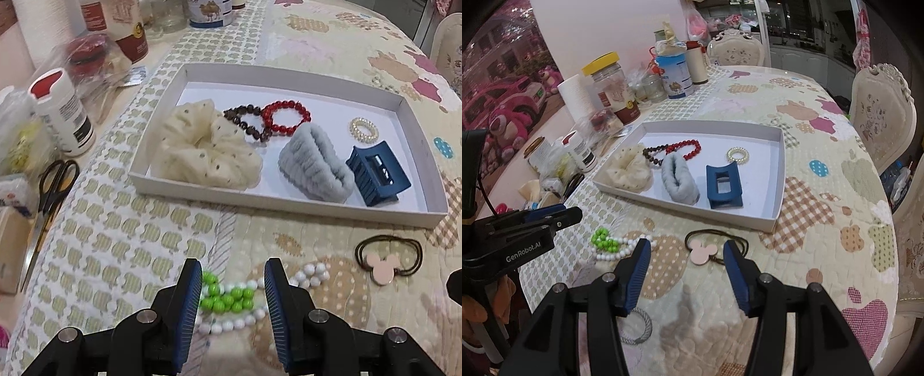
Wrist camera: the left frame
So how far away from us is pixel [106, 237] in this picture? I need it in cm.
23.5
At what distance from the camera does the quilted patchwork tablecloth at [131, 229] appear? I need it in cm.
24.2
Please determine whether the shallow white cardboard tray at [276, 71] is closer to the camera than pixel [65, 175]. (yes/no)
No.
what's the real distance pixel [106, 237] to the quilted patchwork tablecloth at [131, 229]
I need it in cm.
2.8
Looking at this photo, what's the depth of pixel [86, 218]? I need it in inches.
9.6
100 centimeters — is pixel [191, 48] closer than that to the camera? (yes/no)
Yes.
